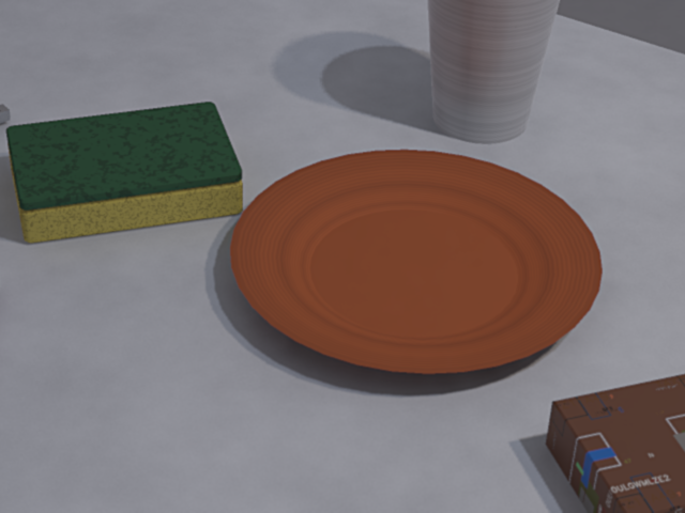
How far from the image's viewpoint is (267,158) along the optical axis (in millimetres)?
783

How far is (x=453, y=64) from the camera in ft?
2.536

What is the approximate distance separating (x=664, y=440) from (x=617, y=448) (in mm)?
20

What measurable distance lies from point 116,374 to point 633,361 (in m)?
0.232

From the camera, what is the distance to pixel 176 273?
70.0 cm

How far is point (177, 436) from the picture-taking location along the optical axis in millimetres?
611

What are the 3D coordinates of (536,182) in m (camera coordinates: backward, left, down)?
(-0.744, -0.099, -0.038)

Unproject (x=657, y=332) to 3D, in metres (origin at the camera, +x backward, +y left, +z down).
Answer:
(-0.675, -0.146, 0.035)

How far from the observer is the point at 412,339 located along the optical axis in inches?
25.84

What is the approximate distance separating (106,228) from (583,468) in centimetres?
27.5

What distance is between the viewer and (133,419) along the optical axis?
2.028ft

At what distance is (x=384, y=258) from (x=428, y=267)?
0.073 feet

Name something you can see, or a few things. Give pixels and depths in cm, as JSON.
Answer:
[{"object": "sponge", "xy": [123, 171], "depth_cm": 72.2}, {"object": "plate", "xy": [415, 261], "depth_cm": 70.7}]

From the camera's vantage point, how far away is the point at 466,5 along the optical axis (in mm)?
744

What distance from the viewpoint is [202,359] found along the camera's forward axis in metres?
0.650
